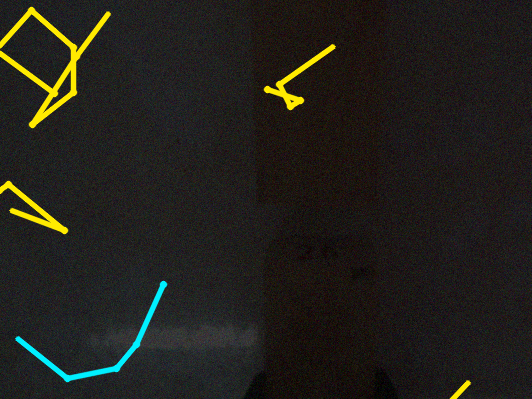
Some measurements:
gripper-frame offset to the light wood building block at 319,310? 0.0 inches right, 1.3 inches up, 0.2 inches back
